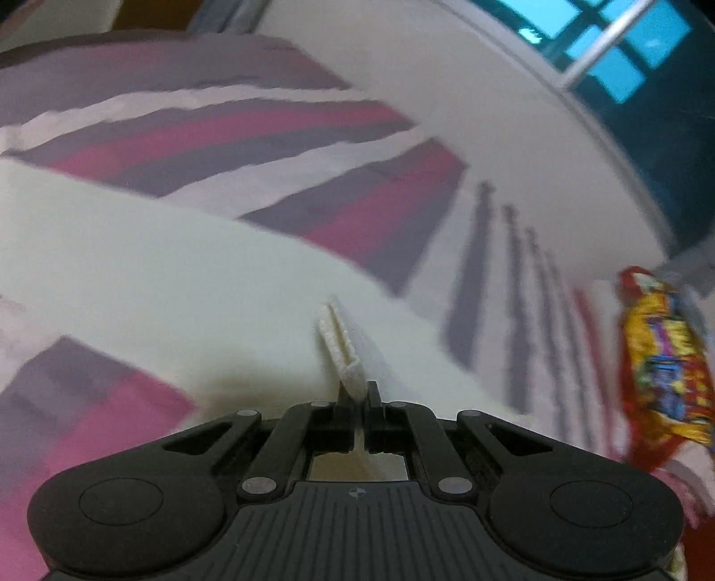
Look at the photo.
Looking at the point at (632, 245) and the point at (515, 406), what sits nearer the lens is the point at (515, 406).
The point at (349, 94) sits 30.3 in from the camera.
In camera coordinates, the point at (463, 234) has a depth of 21.6 in.
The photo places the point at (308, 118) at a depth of 19.4 in.
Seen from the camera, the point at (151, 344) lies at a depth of 6.3 in.
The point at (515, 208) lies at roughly 36.9 in from the camera.
